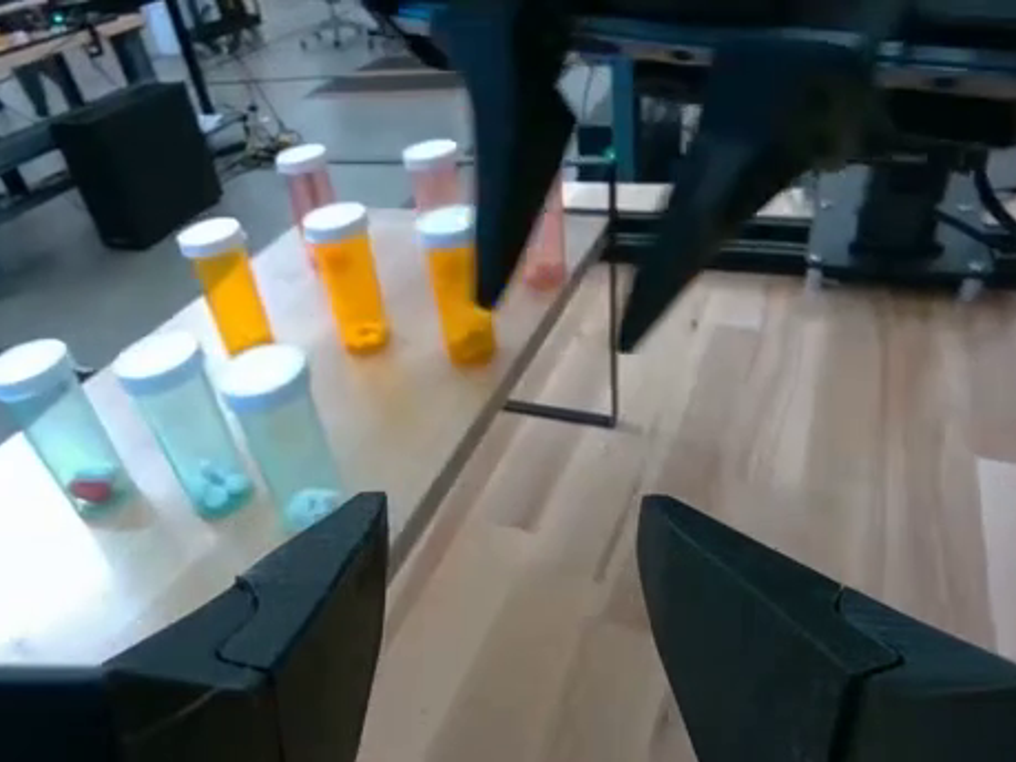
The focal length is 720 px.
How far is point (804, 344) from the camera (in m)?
0.518
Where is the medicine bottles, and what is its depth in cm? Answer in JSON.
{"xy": [337, 280], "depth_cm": 30.4}
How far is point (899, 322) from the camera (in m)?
0.522
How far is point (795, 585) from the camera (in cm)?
7.5
